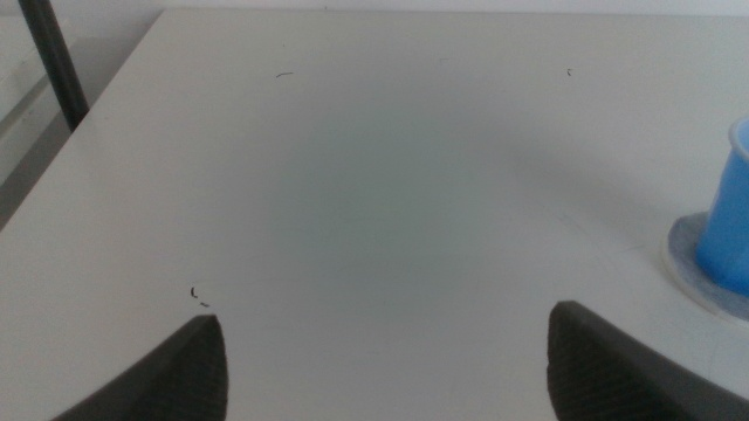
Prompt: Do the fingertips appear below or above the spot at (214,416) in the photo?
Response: above

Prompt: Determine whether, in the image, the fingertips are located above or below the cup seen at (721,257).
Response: below

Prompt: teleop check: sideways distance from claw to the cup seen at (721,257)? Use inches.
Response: 6.9 in right

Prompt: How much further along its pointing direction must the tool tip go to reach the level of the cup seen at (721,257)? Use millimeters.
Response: about 149 mm

